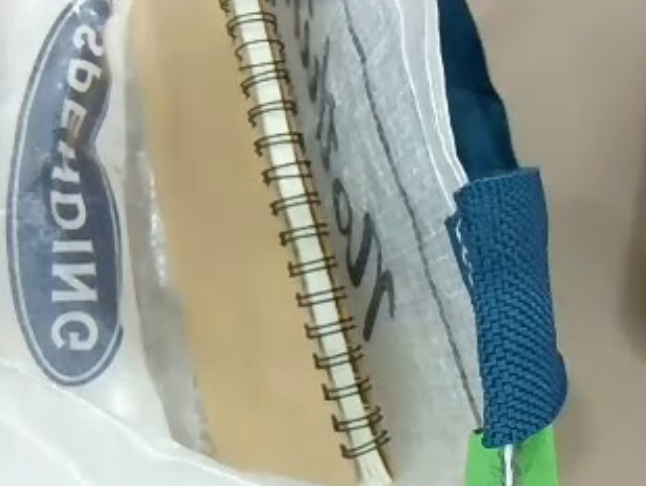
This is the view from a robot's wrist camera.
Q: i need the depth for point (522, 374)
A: About 4.9 inches from the camera.
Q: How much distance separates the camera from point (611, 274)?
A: About 12.2 inches from the camera.
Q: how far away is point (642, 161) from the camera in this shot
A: It's roughly 12.2 inches from the lens.
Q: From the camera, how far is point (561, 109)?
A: Roughly 12.5 inches from the viewpoint.
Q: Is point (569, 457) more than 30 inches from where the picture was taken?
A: Nope.
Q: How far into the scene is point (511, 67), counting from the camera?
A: Point (511, 67) sits about 12.7 inches away.
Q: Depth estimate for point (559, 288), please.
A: Approximately 12.2 inches.
